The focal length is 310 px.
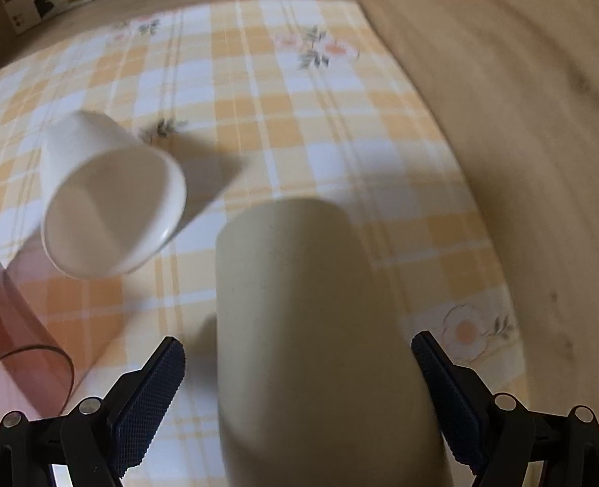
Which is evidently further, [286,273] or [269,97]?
[269,97]

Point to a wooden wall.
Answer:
[578,126]

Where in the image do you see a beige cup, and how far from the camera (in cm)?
(315, 369), 7.2 cm

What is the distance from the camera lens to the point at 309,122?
184 millimetres

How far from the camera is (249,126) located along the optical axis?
0.18 meters

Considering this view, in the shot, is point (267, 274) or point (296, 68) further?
point (296, 68)

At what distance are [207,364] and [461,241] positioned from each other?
14.8cm

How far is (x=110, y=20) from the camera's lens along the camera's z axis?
25.6 cm

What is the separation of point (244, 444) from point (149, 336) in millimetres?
78

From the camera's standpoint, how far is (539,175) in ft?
0.40

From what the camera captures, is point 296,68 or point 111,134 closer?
point 111,134

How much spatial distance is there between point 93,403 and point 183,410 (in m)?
0.06

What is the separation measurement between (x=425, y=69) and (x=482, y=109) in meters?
0.07

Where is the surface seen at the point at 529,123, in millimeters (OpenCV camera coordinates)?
(118, -64, 120)

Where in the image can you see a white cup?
[111,204]

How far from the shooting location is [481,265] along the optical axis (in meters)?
0.16

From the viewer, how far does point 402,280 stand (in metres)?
0.15

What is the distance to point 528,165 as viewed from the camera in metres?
0.13

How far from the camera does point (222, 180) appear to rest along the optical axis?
0.526 ft

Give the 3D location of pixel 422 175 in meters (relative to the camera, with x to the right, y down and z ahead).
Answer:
(0.075, -0.042, 0.177)
